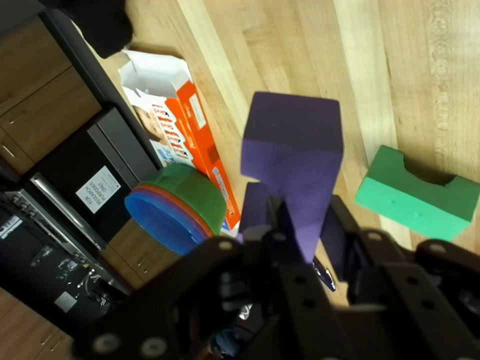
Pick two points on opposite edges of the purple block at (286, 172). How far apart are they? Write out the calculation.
Physical size ≈ 3.9 cm
Edges: (241, 161), (334, 184)
Apparent size = √((334 − 241)² + (184 − 161)²) = 96 px
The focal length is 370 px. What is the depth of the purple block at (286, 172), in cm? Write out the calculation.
Distance from the camera = focal length × physical size / apparent size = 370 × 3.9 / 96 = 15.0 cm
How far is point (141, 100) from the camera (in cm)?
39.1
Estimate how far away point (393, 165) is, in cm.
27.7
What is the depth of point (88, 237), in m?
2.664
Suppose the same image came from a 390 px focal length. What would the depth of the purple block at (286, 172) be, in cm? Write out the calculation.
Distance from the camera = focal length × physical size / apparent size = 390 × 3.9 / 96 = 15.8 cm
